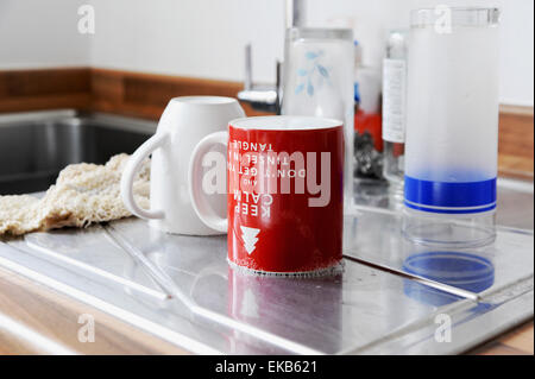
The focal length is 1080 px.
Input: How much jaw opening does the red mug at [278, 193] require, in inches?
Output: 3.7
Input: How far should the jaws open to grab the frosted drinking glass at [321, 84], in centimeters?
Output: 5.4
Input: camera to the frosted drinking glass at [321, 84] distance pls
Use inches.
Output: 32.0
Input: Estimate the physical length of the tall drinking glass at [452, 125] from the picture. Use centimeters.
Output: 16.4
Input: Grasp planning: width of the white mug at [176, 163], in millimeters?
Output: 97
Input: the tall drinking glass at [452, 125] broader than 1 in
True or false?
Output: True.
